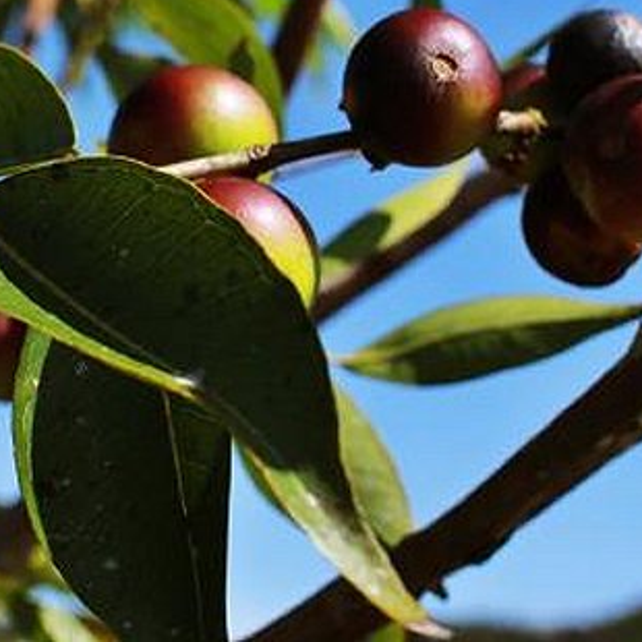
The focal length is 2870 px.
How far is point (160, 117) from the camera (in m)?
0.417
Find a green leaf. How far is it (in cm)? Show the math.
Pixel: (170, 324)
Opposite edges: (1, 183), (423, 614)
Size in the image = sqrt((423 - 1)^2 + (614 - 183)^2) = 603 px
Physical size ≈ 7.2 cm
Depth = focal length * physical size / size in the image = 2870 * 7.2 / 603 = 34.3 cm
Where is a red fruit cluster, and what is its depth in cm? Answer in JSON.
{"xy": [616, 143], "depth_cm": 38.5}
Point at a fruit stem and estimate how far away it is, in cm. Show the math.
Pixel: (266, 156)
Opposite edges: (162, 170), (359, 139)
Size in the image = sqrt((359 - 162)^2 + (170 - 139)^2) = 199 px
Physical size ≈ 2.7 cm
Depth = focal length * physical size / size in the image = 2870 * 2.7 / 199 = 38.9 cm
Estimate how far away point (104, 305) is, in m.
0.348
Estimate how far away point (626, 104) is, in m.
0.390
